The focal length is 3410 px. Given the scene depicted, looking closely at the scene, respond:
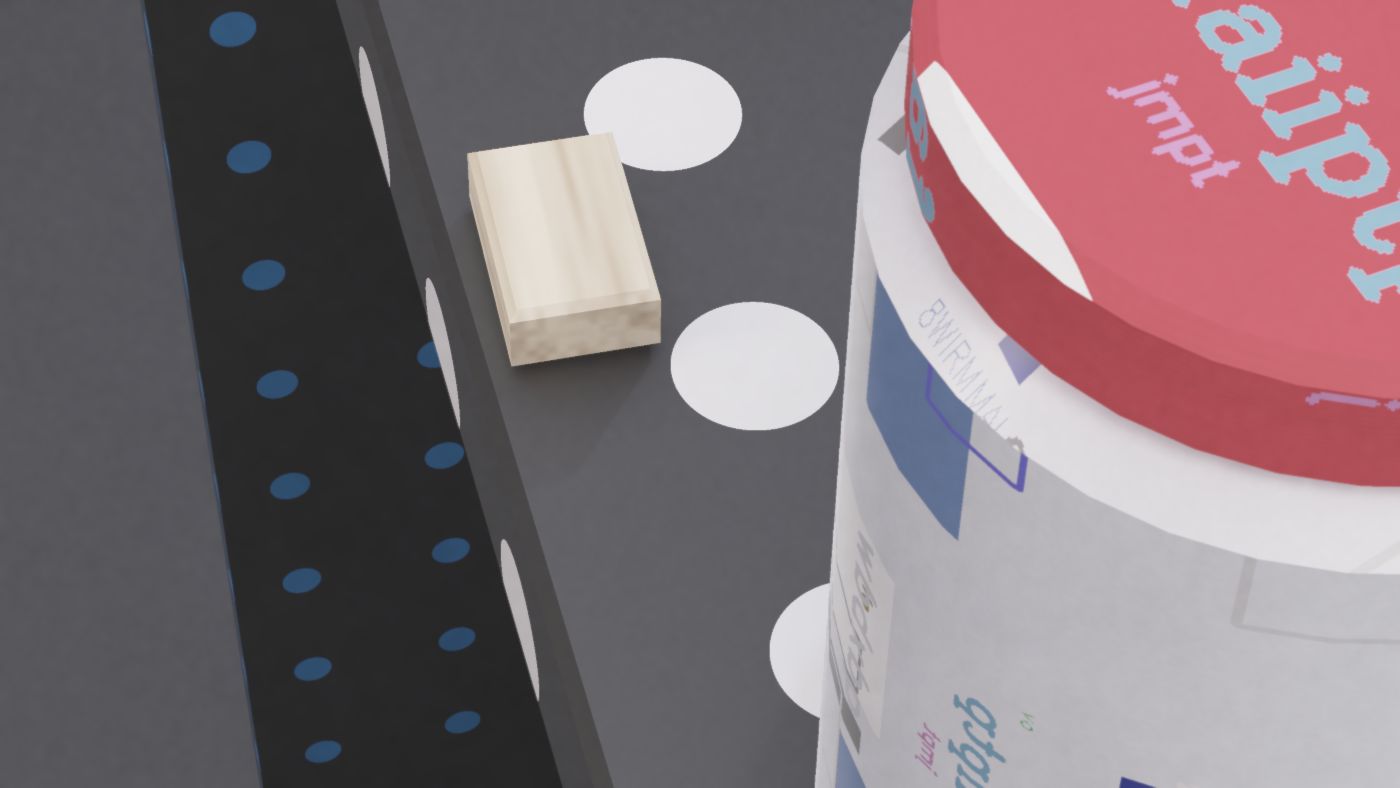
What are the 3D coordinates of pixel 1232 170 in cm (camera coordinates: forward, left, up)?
(27.6, -4.3, 1.8)

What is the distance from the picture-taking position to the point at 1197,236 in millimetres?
271

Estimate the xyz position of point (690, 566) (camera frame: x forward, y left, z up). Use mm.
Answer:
(425, 1, -22)

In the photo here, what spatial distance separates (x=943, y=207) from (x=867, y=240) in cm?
1.6

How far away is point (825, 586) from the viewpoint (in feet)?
1.388

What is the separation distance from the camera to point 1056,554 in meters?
0.288

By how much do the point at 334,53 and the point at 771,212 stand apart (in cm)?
56.7

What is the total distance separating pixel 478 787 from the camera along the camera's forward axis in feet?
4.361

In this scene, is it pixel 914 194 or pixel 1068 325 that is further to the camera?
pixel 914 194

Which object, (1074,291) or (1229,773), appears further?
(1229,773)

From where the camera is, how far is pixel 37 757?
1.378m

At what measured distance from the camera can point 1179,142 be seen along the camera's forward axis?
27.8cm

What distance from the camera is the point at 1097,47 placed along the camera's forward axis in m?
0.285

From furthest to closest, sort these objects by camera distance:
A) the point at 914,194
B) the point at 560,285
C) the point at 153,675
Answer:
the point at 153,675, the point at 560,285, the point at 914,194

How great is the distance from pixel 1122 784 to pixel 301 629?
936mm

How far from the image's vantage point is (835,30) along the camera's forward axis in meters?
0.487

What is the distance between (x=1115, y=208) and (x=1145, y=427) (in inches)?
0.71
